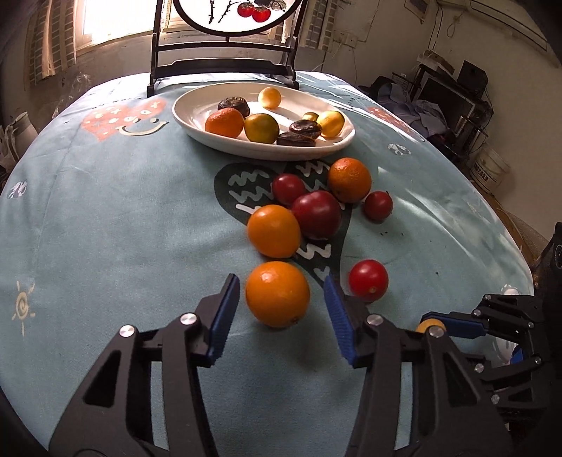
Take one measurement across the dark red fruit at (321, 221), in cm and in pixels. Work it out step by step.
Real size ≈ 3.8 cm
Edges: (308, 192), (329, 238)
Size in pixels = √((329 − 308)² + (238 − 192)²) = 51 px
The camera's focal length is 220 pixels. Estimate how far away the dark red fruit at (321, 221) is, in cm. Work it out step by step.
Distance from the camera = focal length × real size / size in pixels = 220 × 3.8 / 51 = 16.4 cm
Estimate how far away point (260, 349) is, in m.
0.112
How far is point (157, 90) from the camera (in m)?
0.351
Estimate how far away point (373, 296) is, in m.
0.130
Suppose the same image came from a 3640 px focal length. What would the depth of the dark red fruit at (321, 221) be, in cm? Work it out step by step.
Distance from the camera = focal length × real size / size in pixels = 3640 × 3.8 / 51 = 271.2 cm
